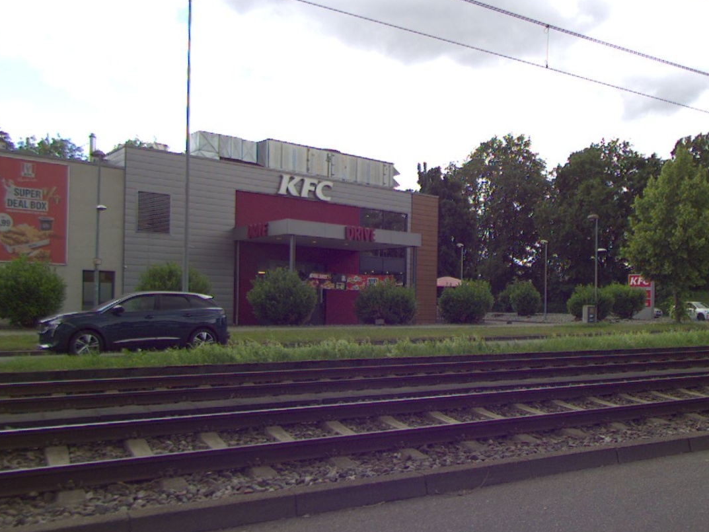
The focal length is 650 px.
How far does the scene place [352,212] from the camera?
37.7 metres

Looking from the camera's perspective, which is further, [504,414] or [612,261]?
[612,261]

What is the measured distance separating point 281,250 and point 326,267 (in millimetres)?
2957

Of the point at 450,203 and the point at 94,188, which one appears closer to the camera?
the point at 94,188

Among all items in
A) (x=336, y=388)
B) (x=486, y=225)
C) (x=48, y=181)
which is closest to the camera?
(x=336, y=388)

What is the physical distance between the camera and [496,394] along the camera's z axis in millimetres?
8159

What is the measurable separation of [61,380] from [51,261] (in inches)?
826

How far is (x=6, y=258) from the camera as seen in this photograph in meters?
22.5

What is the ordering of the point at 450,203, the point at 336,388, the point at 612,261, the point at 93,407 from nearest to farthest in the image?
the point at 93,407, the point at 336,388, the point at 450,203, the point at 612,261

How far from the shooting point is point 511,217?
73.2 metres

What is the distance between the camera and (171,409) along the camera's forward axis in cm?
708

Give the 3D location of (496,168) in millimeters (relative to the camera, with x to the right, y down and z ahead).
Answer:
(16395, -10684, 74456)

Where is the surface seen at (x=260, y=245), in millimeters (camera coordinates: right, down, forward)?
(-4840, -984, 34091)

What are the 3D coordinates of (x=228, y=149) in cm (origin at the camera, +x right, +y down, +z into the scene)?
(-652, -580, 3479)

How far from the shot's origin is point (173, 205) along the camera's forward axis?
31.3m

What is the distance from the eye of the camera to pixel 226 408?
729 cm

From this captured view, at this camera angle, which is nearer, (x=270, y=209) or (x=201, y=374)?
(x=201, y=374)

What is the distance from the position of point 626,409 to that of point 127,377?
6.77 m

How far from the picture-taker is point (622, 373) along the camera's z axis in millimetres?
10402

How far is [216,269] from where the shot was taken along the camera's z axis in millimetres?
32496

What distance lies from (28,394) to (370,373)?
515 cm

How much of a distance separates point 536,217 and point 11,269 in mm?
56401

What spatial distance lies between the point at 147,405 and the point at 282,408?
1.46 metres
